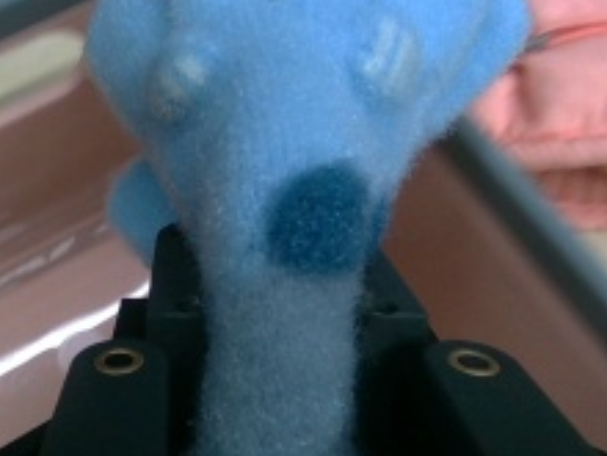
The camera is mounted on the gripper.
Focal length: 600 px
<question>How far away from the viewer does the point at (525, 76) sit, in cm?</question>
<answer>19.4 cm</answer>
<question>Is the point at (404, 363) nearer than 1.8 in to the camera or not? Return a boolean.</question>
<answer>False</answer>
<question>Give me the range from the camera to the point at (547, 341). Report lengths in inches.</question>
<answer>5.3 in</answer>
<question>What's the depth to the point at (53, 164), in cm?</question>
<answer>18.0 cm</answer>
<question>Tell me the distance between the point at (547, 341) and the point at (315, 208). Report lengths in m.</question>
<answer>0.078 m</answer>
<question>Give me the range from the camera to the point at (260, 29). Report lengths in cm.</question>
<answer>8.9 cm</answer>
